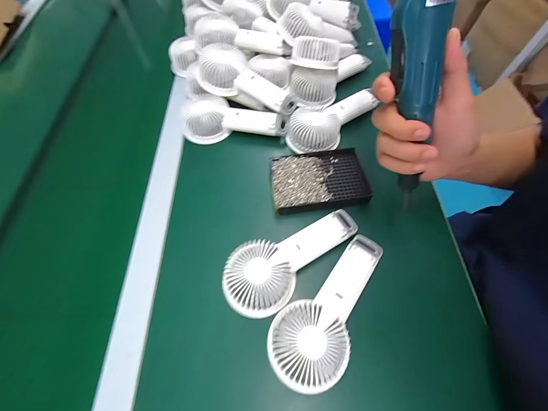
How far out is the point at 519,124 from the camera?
3.787 feet

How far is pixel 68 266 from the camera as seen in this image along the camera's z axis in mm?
913

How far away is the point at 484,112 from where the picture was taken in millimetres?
1169

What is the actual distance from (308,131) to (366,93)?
14.4 centimetres

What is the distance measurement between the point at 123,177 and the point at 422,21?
1.576m

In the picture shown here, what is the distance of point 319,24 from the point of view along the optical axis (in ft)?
1.567

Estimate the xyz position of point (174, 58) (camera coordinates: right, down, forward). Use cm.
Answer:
(-19.5, -28.8, 49.7)

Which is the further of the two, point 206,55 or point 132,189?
point 132,189

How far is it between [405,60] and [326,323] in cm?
25.6

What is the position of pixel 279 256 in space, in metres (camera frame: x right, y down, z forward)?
(0.006, 0.061, 0.303)

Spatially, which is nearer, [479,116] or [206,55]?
[206,55]

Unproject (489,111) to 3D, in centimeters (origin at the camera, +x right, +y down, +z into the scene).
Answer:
(98.4, -42.9, 116.1)

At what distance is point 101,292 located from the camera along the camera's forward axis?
0.930 metres

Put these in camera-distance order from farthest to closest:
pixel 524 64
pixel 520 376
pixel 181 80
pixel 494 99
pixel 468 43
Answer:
pixel 468 43 > pixel 494 99 > pixel 524 64 > pixel 181 80 > pixel 520 376

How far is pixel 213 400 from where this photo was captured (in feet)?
1.285

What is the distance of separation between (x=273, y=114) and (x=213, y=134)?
4.17 inches

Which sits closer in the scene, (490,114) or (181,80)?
(181,80)

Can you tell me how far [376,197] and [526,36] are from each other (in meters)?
1.776

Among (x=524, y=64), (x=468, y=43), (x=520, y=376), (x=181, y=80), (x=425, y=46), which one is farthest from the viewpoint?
(x=468, y=43)

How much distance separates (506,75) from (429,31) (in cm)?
128.5

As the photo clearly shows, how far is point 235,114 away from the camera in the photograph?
1.378 feet

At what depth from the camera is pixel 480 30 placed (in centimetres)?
140.0

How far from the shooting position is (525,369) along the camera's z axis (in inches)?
10.22
